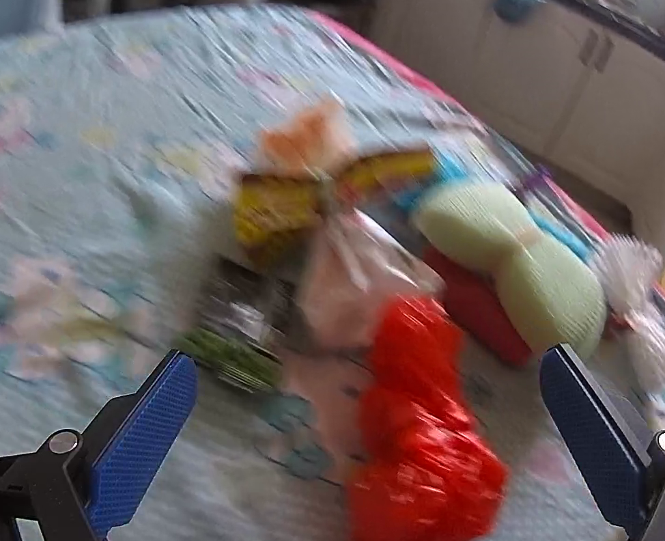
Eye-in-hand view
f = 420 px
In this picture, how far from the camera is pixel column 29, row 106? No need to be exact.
~31 cm
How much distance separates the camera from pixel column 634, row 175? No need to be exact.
~129 cm
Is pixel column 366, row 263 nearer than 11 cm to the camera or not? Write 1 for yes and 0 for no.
0
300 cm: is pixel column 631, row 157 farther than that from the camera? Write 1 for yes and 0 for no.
0
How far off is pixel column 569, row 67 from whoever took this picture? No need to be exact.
~120 cm
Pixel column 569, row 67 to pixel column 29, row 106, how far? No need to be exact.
~155 cm
